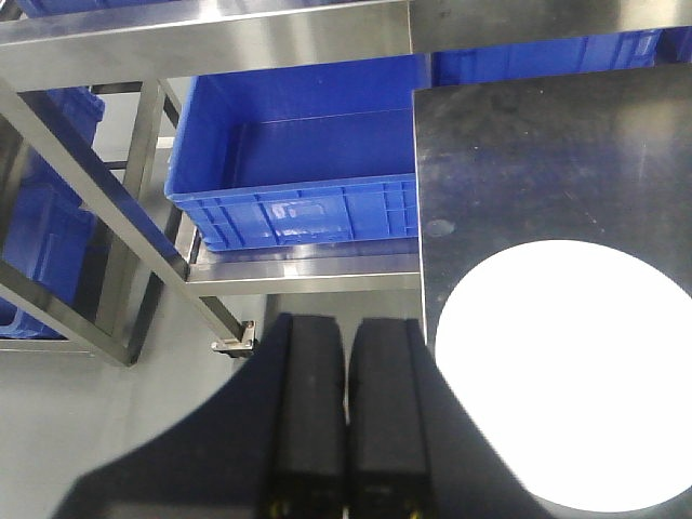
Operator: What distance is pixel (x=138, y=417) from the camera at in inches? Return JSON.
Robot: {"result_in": 52.4}
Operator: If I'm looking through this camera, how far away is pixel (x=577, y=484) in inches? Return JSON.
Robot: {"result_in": 12.7}
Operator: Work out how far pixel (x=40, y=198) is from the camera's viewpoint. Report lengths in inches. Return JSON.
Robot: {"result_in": 47.7}
